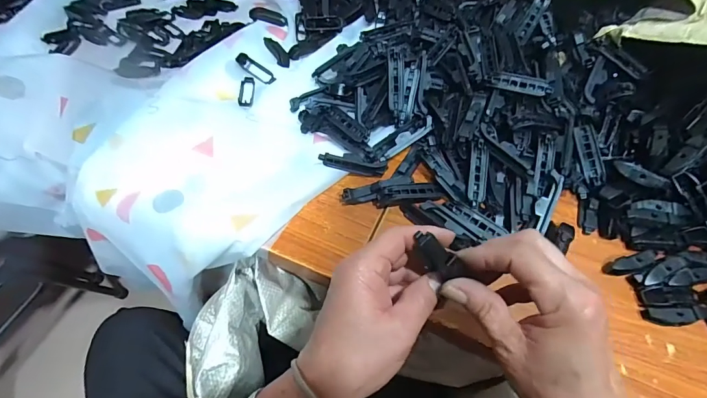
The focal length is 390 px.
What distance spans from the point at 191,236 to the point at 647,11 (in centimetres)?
56.7

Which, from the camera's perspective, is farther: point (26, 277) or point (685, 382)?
point (26, 277)

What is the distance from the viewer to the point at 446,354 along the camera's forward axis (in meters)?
0.41

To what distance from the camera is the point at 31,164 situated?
0.47 meters

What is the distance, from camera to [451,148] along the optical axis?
1.420 ft

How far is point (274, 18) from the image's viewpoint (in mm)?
565

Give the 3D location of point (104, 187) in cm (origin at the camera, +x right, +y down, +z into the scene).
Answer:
(-27.6, -1.3, 43.3)

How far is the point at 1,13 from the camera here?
605 mm

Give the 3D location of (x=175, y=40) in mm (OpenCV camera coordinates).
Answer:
(-262, -233, 574)

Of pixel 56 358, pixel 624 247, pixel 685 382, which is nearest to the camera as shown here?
pixel 685 382

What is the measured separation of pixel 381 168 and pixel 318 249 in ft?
0.38

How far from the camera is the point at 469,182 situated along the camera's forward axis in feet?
1.30

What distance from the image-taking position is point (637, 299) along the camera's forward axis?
1.181ft

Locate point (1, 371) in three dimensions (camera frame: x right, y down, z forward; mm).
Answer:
(-815, 400, 904)

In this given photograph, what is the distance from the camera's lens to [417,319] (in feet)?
0.84

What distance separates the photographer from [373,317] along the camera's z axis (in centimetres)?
24.5

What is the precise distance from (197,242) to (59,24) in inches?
17.54

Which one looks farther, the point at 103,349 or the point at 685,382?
the point at 103,349

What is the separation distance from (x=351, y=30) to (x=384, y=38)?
5.0cm

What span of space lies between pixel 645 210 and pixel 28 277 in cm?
100.1

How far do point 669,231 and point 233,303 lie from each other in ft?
1.47

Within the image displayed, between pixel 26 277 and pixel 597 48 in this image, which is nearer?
pixel 597 48

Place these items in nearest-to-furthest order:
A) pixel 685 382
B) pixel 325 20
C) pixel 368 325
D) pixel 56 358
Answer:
1. pixel 368 325
2. pixel 685 382
3. pixel 325 20
4. pixel 56 358
